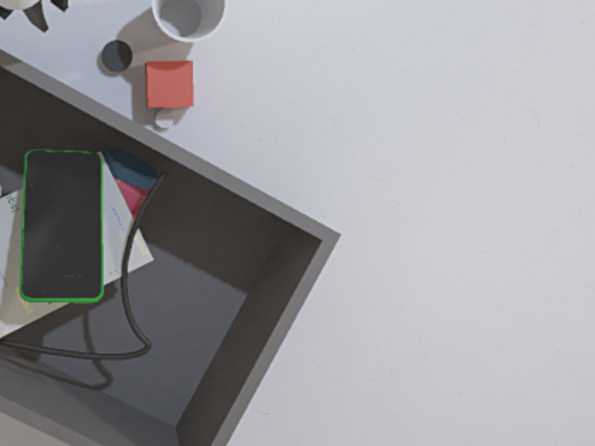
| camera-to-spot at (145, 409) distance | 102.7 cm |
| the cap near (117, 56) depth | 96.0 cm |
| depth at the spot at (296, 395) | 106.6 cm |
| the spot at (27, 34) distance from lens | 95.2 cm |
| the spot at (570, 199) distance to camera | 111.0 cm |
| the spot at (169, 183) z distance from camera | 100.2 cm |
